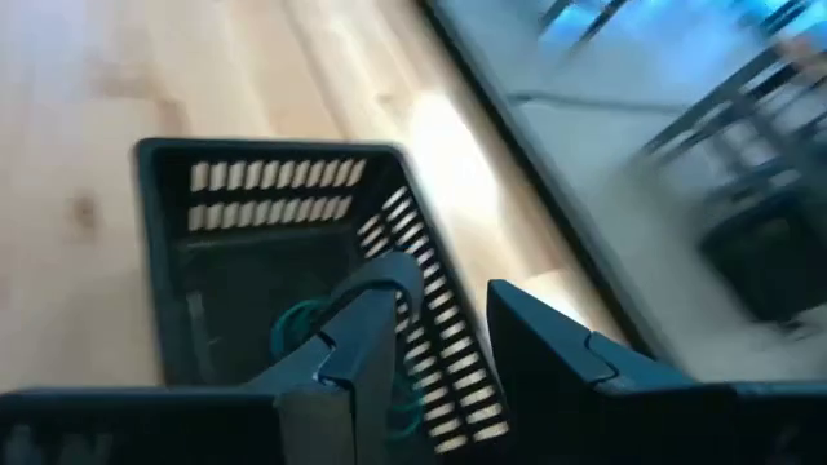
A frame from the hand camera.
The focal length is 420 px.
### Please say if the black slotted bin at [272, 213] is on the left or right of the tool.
left

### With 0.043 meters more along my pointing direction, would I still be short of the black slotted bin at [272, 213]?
yes

